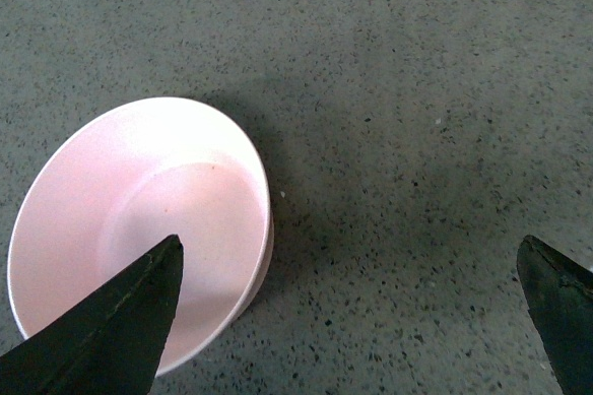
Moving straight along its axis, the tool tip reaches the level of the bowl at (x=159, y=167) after 11.2 centimetres.
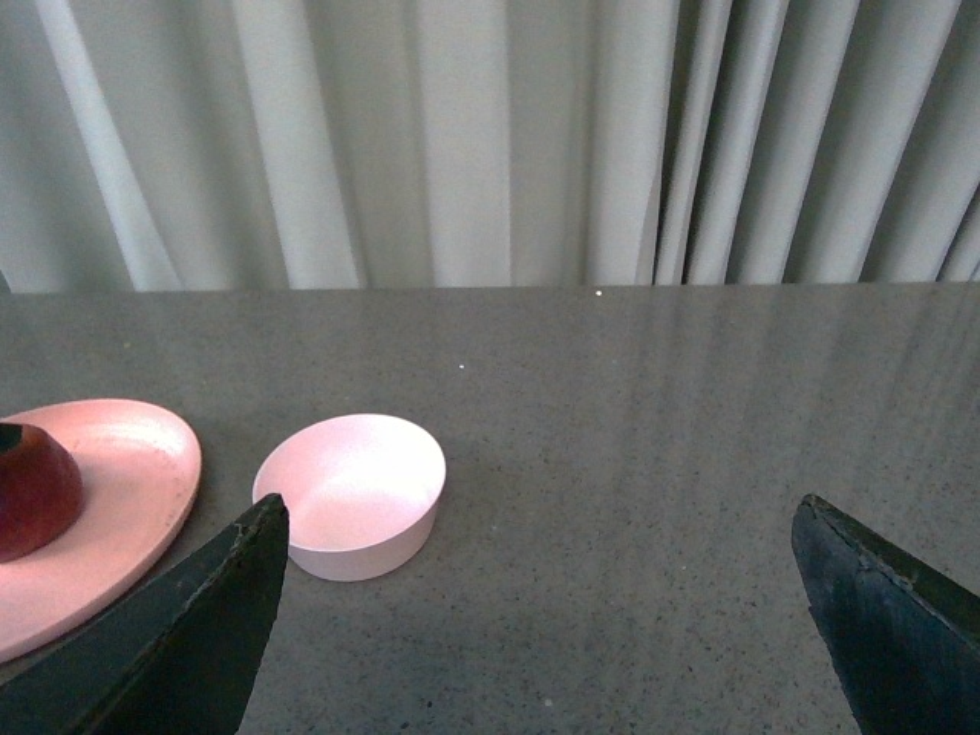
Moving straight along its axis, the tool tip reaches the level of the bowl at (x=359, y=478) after 27.5 centimetres.
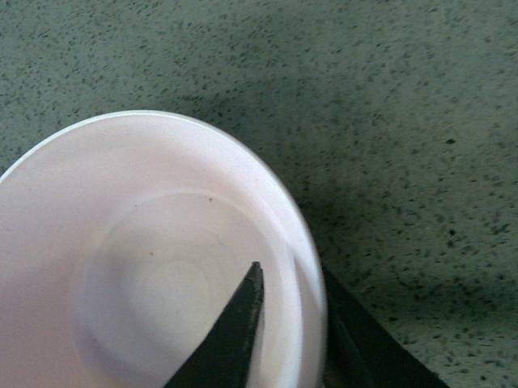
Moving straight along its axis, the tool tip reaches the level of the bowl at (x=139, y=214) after 4.1 centimetres.
